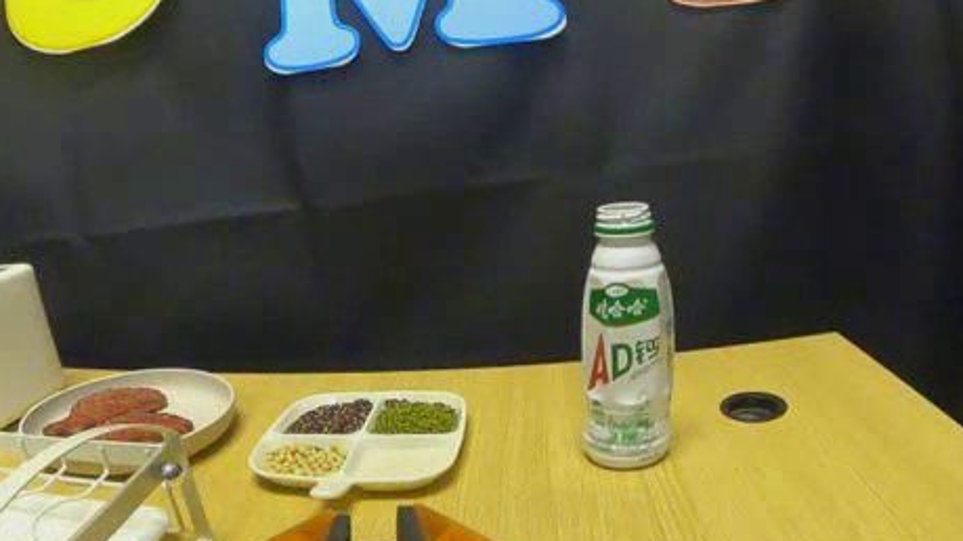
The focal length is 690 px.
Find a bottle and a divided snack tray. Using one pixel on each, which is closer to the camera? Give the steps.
Bottle: pixel (628, 286), depth ≈ 39.4 cm
Divided snack tray: pixel (395, 460), depth ≈ 45.5 cm
Depths: 39.4 < 45.5
Closer to the camera: bottle
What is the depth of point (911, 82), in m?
0.585
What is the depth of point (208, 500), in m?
0.435
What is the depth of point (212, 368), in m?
0.799
